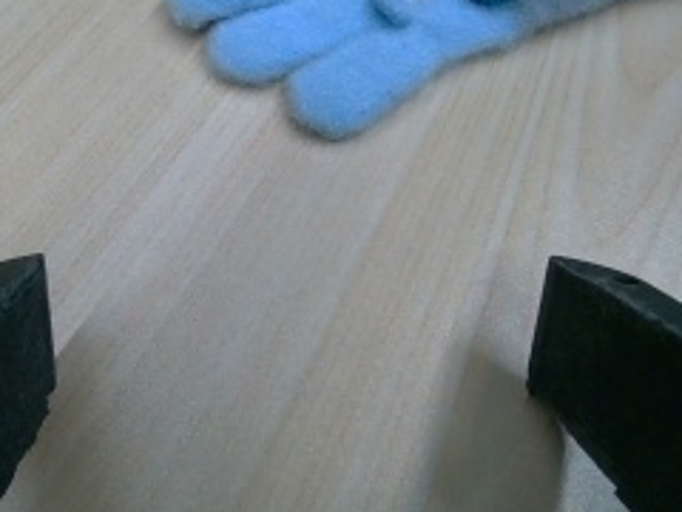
camera to point (4, 277) distance pls
Approximately 2.9in
Tell me the distance from the viewpoint to point (407, 473).
Approximately 4.0in
which one is more distant point (322, 317) or point (461, 52)
Point (461, 52)
For this photo, is point (342, 405) or point (521, 103) closer to the camera?
Point (342, 405)
